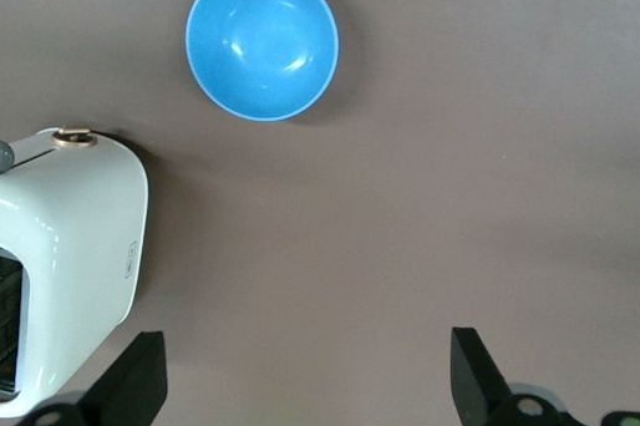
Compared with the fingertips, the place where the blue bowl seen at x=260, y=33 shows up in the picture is higher.
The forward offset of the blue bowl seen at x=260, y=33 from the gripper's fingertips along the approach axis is 0.317 meters.
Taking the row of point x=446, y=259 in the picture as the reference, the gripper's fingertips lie below it.
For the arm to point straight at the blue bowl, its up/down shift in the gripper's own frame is 0.154 meters up.
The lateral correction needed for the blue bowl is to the left.
